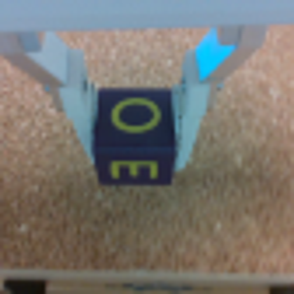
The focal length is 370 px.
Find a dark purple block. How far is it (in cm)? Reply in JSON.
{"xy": [134, 141], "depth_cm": 16.3}
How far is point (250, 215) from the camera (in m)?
0.225
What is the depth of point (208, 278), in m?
0.211
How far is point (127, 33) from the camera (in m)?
0.289
